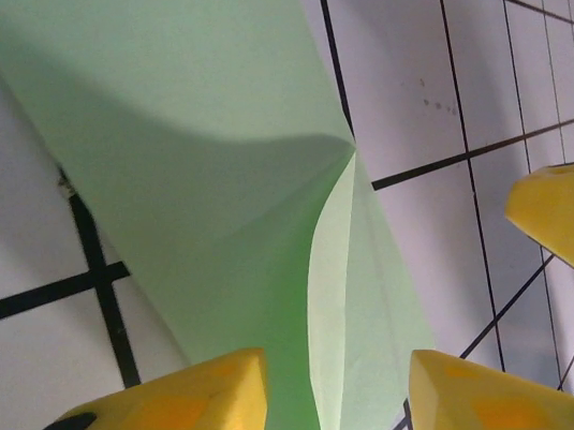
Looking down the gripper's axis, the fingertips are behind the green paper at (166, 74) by 47 mm.
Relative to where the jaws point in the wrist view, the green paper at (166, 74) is 56 mm up.
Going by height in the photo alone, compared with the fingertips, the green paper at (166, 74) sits higher.
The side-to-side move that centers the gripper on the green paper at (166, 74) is 45 mm to the left.
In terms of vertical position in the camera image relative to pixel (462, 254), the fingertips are further down.
